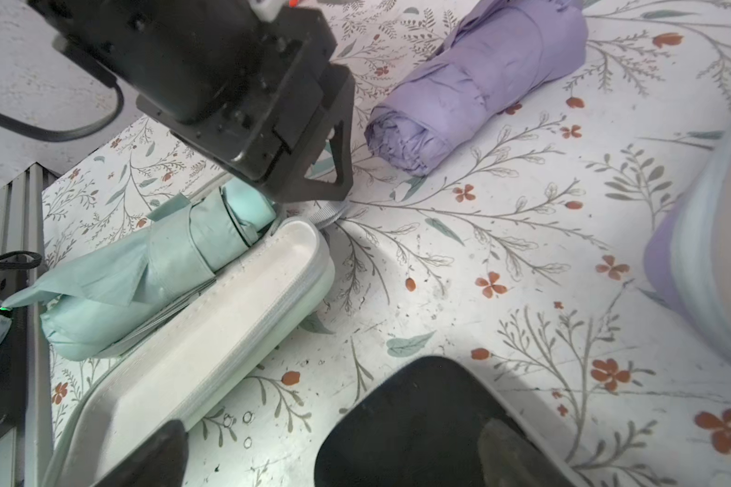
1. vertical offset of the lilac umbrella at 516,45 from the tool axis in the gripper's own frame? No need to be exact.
up by 11 centimeters
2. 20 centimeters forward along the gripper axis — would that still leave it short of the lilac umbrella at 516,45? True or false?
false
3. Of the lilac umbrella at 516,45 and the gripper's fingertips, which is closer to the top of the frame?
the lilac umbrella at 516,45
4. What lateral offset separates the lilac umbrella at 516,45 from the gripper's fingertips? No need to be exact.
right by 11 centimeters
